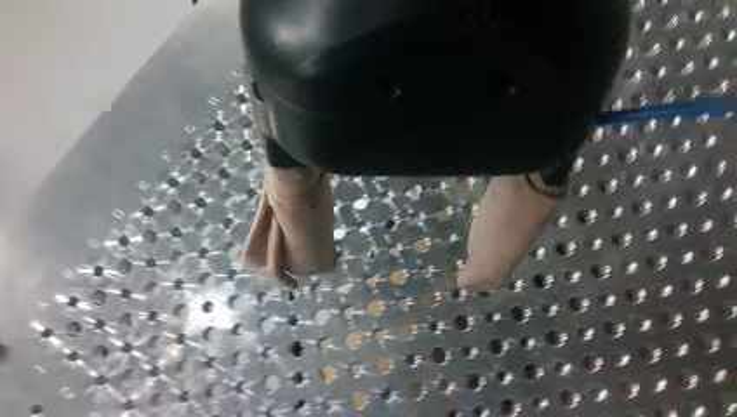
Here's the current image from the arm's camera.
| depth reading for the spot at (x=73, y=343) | 0.272 metres. |
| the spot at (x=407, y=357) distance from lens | 0.261 metres. |
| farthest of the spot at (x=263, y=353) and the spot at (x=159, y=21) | The spot at (x=159, y=21). |
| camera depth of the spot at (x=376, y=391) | 0.258 metres. |
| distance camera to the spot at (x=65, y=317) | 0.275 metres. |
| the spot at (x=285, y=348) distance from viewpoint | 0.266 metres. |
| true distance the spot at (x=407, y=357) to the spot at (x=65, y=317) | 0.178 metres. |
